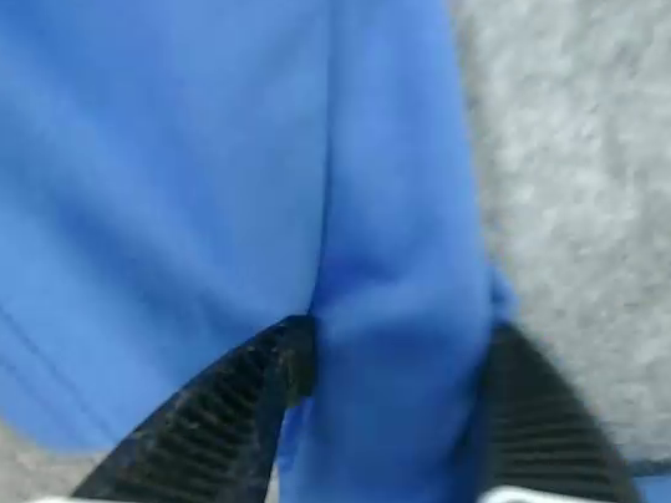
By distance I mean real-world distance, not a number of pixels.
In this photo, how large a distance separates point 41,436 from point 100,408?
2.3 centimetres

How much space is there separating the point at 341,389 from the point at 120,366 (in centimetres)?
5.9

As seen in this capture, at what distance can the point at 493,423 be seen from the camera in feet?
0.303

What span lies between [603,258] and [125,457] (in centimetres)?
9.8

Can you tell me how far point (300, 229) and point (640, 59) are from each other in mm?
72

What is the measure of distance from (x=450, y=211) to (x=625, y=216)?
0.036 m

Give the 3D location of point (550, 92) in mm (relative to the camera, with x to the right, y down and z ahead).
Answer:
(39, -29, 102)

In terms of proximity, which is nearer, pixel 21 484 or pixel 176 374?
pixel 176 374

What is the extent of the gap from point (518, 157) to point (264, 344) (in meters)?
0.063

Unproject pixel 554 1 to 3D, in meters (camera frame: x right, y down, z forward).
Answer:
(0.037, -0.042, 0.095)

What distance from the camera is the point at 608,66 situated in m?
0.098

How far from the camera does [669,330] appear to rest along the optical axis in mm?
126

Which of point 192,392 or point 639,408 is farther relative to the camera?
point 639,408

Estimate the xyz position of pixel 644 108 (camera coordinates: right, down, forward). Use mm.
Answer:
(55, -26, 101)

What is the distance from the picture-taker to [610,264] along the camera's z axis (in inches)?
4.64

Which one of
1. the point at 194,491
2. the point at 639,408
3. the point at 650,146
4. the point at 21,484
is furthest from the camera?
the point at 21,484

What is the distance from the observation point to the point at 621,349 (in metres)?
0.130

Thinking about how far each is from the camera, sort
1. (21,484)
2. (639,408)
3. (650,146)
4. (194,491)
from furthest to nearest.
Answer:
(21,484) → (639,408) → (650,146) → (194,491)

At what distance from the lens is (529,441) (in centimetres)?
8.8

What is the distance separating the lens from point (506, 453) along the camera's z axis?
0.086 metres

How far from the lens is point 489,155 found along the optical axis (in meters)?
0.108

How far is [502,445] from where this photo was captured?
8.8 centimetres

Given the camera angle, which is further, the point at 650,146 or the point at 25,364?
the point at 25,364
